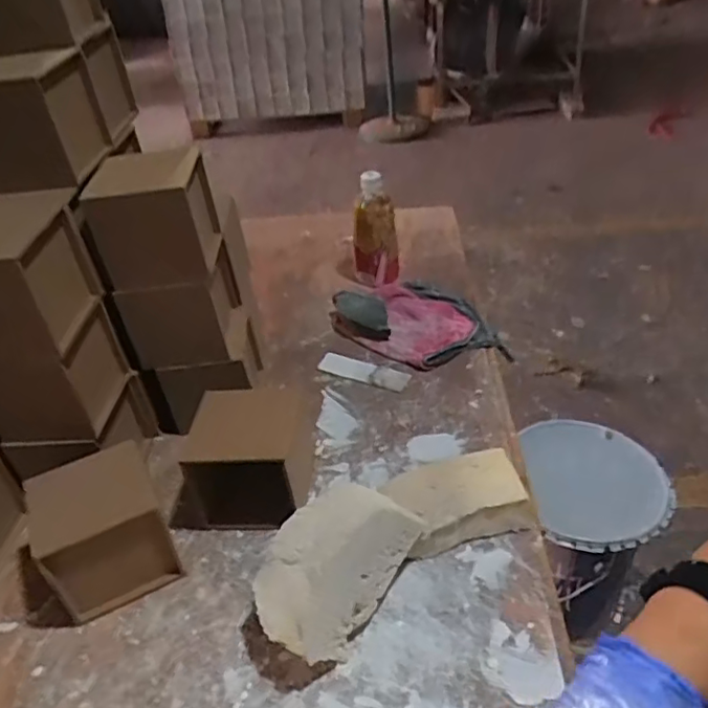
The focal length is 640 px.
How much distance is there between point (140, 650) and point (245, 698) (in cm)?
11.8

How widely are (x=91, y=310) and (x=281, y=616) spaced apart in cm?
39.5

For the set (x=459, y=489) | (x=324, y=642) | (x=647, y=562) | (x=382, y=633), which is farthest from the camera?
(x=647, y=562)

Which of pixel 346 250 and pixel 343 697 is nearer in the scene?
pixel 343 697

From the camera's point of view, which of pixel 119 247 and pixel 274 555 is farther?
pixel 119 247

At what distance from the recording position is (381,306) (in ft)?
3.143

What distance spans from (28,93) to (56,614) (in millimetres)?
513

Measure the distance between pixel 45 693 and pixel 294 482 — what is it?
0.310 meters

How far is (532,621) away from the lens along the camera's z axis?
57.8cm

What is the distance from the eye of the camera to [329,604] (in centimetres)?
53.0

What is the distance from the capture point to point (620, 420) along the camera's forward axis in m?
1.760

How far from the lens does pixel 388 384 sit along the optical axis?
2.851 ft

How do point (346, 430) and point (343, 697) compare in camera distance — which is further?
point (346, 430)

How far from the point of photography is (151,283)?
0.709m

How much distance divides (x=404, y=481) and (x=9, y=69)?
585mm

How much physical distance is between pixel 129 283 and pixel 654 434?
1.470m

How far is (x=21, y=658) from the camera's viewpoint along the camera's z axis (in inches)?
23.86

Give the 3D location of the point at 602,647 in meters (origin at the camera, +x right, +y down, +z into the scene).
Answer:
(0.121, 0.142, 0.308)

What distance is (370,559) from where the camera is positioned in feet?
1.828

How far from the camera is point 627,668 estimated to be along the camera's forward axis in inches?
11.34

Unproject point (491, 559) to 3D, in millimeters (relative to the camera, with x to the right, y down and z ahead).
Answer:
(137, 205, 632)

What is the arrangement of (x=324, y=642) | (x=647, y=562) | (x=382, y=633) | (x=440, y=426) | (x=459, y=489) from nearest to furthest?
(x=324, y=642) < (x=382, y=633) < (x=459, y=489) < (x=440, y=426) < (x=647, y=562)

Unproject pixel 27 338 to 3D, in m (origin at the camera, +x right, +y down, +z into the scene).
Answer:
(-0.315, -0.015, 0.614)
